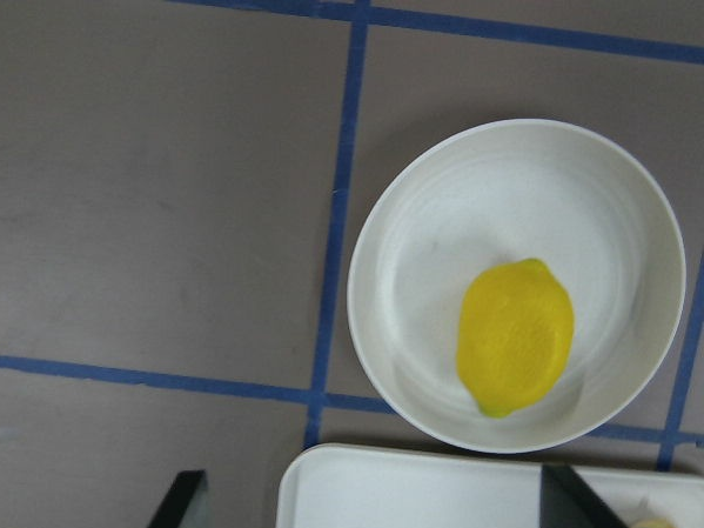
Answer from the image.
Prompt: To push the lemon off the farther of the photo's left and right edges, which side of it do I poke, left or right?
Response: Right

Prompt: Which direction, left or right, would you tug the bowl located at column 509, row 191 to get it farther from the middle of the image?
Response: Right

